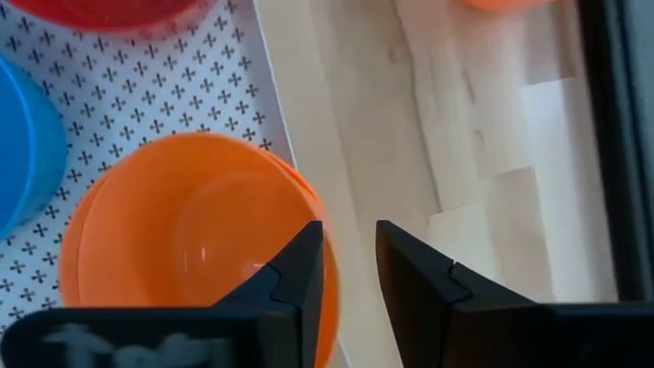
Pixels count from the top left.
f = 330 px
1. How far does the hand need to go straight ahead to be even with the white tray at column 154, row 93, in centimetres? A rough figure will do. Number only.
9
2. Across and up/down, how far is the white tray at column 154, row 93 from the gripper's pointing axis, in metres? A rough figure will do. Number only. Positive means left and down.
0.11, -0.04
